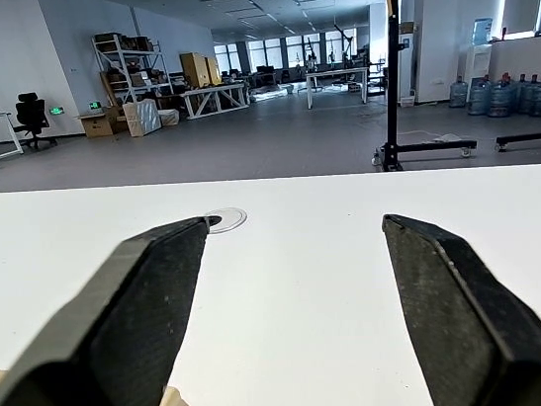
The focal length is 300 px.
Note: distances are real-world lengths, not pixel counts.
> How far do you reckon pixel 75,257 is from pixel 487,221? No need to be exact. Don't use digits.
forty centimetres
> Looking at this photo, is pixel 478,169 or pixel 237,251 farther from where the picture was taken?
pixel 478,169
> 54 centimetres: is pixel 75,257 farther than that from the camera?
nope
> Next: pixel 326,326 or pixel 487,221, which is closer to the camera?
pixel 326,326
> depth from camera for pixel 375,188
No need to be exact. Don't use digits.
thirty-six centimetres
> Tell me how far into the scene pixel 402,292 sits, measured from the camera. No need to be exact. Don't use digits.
nine centimetres
